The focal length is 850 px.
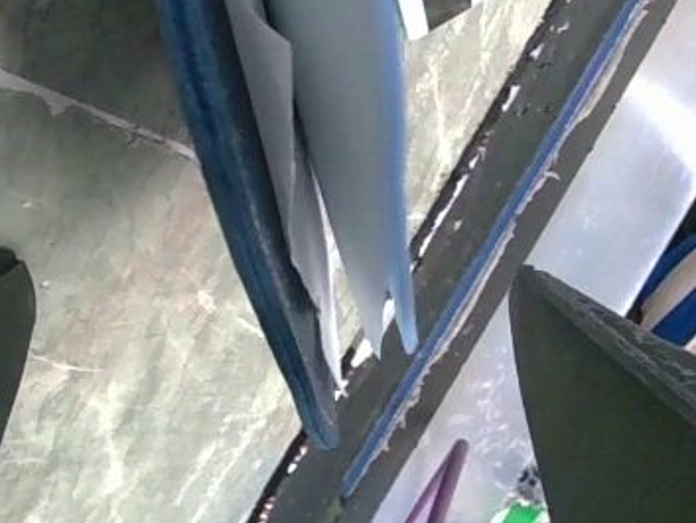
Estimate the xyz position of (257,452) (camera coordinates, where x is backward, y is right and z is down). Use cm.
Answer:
(-28.2, -3.0, 6.2)

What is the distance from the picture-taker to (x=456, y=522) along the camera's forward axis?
61.5 cm

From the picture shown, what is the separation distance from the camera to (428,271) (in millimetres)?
317

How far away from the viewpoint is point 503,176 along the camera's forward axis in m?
0.329

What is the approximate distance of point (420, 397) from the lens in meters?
0.382

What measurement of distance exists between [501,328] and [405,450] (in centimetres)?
8.1

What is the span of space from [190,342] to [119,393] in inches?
0.86

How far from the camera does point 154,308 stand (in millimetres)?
191

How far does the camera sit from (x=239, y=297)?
219 mm

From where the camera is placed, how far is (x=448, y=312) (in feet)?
1.163

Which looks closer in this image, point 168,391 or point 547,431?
point 547,431

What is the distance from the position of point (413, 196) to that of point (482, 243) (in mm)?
80

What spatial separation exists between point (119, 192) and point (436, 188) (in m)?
0.147

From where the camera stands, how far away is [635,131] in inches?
17.99

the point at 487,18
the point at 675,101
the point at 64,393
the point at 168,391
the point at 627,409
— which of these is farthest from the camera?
the point at 675,101

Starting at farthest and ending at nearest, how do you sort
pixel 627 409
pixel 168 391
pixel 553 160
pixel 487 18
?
pixel 553 160
pixel 487 18
pixel 168 391
pixel 627 409

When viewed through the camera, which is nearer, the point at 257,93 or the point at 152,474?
the point at 257,93

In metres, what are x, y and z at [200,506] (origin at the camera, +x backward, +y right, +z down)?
(-0.268, -0.046, 0.075)

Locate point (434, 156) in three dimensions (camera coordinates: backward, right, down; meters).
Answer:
(-0.271, 0.027, -0.033)

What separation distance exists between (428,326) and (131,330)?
0.577ft

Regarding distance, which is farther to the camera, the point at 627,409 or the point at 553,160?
the point at 553,160

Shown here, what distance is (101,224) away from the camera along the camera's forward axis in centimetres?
16.1

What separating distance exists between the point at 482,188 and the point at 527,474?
19.71 inches
